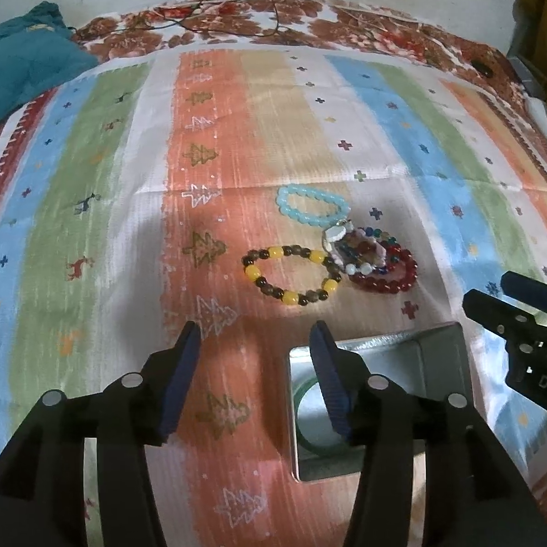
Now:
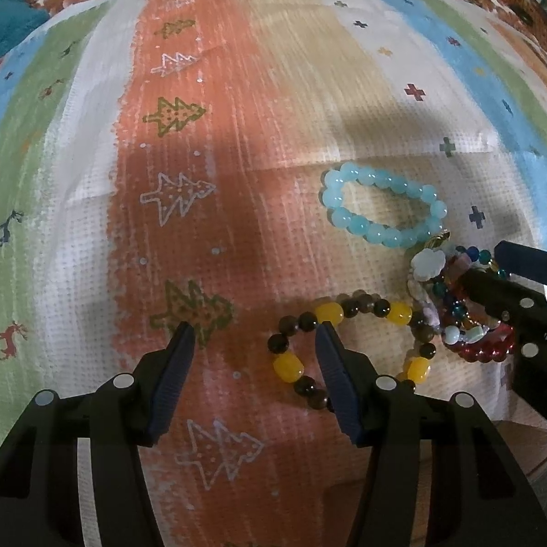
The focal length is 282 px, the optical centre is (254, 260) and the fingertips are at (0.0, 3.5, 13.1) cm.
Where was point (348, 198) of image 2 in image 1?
[290, 201]
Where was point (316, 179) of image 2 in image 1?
[274, 191]
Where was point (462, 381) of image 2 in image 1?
[366, 303]
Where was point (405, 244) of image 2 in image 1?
[322, 224]
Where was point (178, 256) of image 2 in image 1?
[200, 220]
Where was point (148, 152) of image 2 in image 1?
[186, 172]
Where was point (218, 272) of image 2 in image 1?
[220, 229]
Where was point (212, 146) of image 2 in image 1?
[220, 173]
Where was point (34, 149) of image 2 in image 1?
[106, 161]
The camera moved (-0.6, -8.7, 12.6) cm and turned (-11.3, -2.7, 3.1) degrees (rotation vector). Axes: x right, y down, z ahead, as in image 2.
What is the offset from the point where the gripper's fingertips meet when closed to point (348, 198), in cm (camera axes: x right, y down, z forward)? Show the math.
Same point in image 1: (290, 201)
Lens distortion: small
Corrected for the turn = (290, 201) rotated by (11.3, 2.7, -3.1) degrees = (301, 137)
Parallax in y = 137 - 198 = -61 px
Pixels from centre = 137 - 260 = -123 px
Depth = (focal length * move down - pixels from centre * move ahead) / parallax = (282 * (-8.7) - (-123) * 12.6) / (-61) = (-2453.4 - (-1549.8)) / (-61) = -903.6 / (-61) = 14.8 cm
Right of the camera ~ 5.2 cm
Down from the camera ~ -3.4 cm
From the fingertips = (right, down, depth) - fingertips = (5.2, -3.4, 14.8) - (0.0, 3.5, 13.1) = (5.2, -6.9, 1.7) cm
Would closing now pinch that exact spot? no
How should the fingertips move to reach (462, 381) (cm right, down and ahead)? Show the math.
Same point in image 1: (366, 303)
Lens distortion: too large to triangulate
Depth ~ 12.1 cm
Right of the camera ~ 12.2 cm
Down from the camera ~ 7.1 cm
From the fingertips = (right, down, depth) - fingertips = (12.2, 7.1, 12.1) - (0.0, 3.5, 13.1) = (12.2, 3.6, -1.0) cm
Would closing now pinch that exact spot? no
